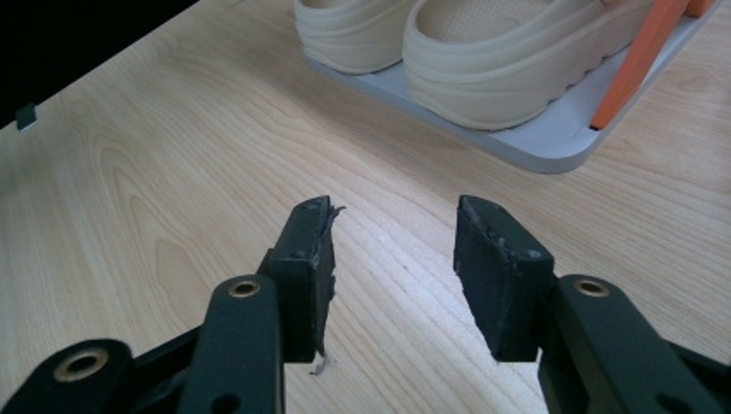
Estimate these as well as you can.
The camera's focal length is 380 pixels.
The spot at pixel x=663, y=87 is 0.0cm above the tabletop.
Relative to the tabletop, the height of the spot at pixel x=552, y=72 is 3.6cm.
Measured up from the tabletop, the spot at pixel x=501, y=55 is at 5.8cm.
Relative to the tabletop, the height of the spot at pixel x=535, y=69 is 4.5cm.
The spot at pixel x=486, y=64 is 5.5cm above the tabletop.
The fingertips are 7.9cm off the tabletop.
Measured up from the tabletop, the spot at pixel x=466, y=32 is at 4.2cm.
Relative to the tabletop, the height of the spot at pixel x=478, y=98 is 3.8cm.
